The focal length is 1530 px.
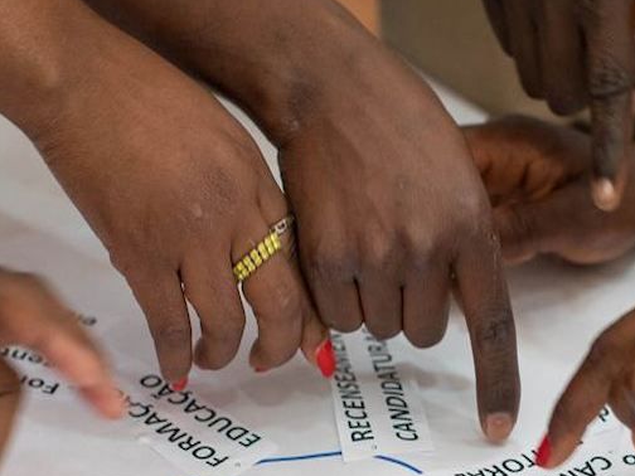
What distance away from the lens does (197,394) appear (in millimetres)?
924

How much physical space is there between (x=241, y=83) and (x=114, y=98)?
0.40 ft

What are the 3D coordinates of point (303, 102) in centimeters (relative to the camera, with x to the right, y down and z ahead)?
(-1, -8, 93)

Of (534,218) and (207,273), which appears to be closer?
(207,273)

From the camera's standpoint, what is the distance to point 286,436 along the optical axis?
885 millimetres

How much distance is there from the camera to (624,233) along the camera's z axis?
1041 millimetres

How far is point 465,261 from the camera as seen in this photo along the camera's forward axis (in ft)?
2.91

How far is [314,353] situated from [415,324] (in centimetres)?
6

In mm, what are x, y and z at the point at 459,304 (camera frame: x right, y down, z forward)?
(86, 40, 923)

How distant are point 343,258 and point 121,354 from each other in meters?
0.17

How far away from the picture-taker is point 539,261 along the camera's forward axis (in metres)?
1.07

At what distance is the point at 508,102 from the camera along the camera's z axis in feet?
4.36

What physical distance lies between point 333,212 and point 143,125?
118 mm

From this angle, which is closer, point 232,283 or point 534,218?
point 232,283

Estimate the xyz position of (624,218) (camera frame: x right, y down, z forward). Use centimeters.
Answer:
(21, -1, 104)

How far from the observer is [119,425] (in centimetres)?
89

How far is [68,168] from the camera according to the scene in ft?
2.83

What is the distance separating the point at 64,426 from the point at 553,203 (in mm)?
352

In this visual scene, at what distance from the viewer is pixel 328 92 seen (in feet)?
3.02

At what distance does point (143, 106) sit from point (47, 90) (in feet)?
0.17
